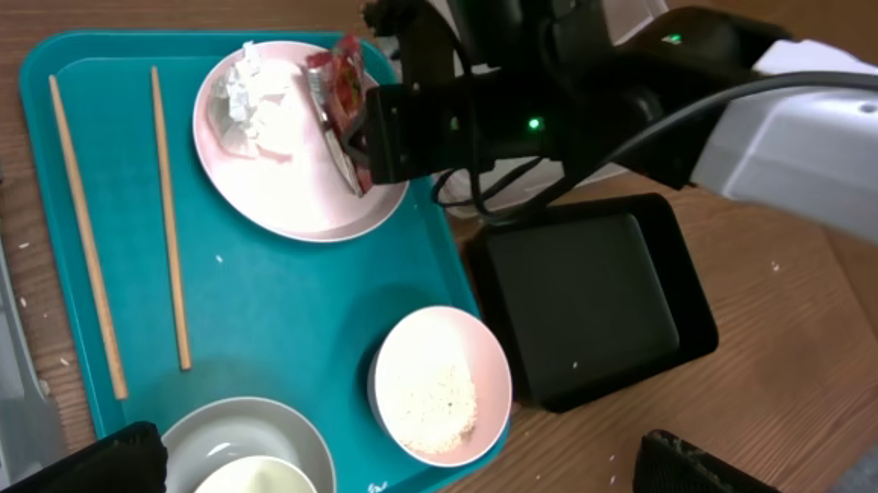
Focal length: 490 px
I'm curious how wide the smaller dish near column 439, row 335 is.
About 12 cm, judging by the image.
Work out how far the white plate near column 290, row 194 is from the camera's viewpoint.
Depth: 41 cm.
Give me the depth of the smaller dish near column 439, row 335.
Estimated at 42 cm.
